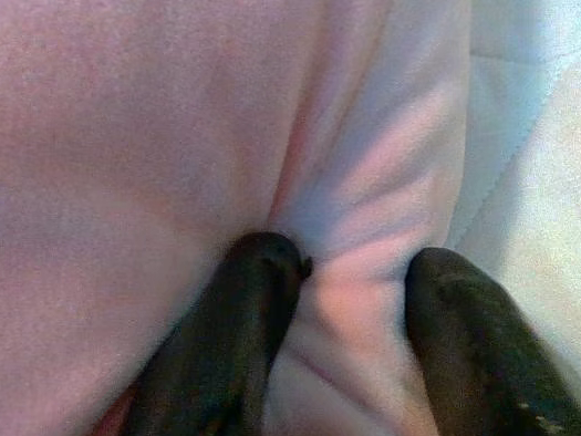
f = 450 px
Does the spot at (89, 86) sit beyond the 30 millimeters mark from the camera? Yes.
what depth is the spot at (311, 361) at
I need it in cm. 9 centimeters.
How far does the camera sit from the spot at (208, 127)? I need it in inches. 3 inches.
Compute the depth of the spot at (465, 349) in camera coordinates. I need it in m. 0.07 meters.
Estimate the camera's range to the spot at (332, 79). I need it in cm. 8 centimeters.
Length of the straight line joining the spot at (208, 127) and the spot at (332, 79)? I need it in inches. 1 inch.
